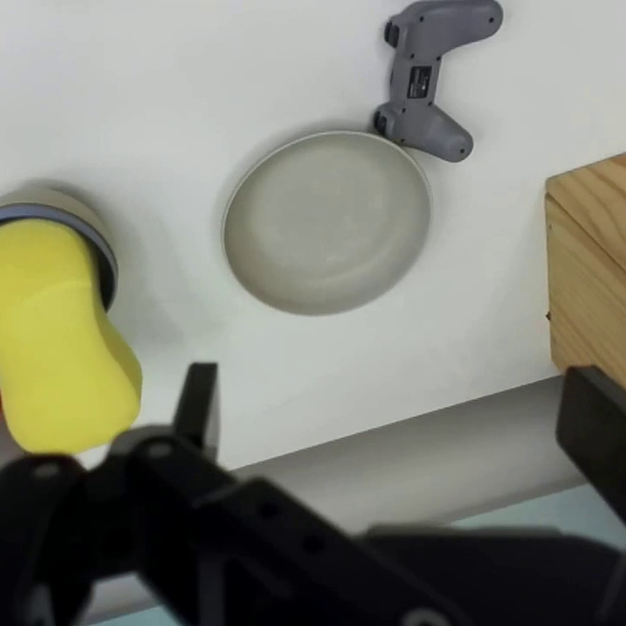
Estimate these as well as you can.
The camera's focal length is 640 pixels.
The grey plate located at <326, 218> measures 226 mm across.
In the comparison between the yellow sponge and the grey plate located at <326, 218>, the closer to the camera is the yellow sponge.
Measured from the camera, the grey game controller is 626 mm away.
